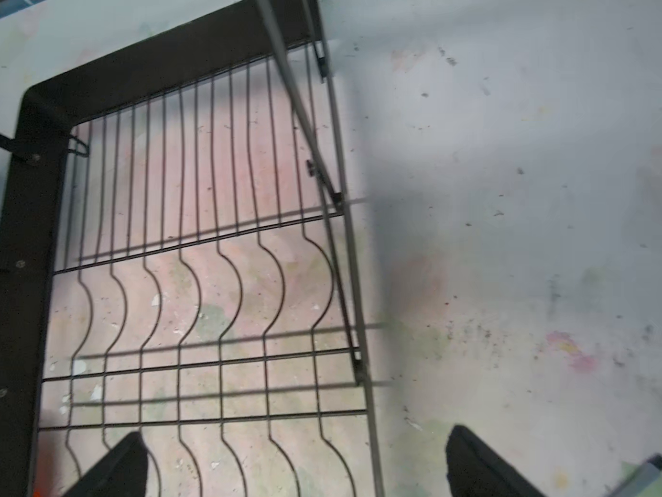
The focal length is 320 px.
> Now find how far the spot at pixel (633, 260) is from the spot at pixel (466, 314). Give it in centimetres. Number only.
10.1
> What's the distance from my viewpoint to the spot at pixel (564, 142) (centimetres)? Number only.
24.9
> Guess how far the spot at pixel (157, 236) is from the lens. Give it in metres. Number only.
0.284
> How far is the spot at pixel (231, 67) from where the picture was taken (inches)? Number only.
11.9
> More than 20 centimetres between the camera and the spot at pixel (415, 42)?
Yep
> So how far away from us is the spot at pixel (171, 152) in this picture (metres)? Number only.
0.303
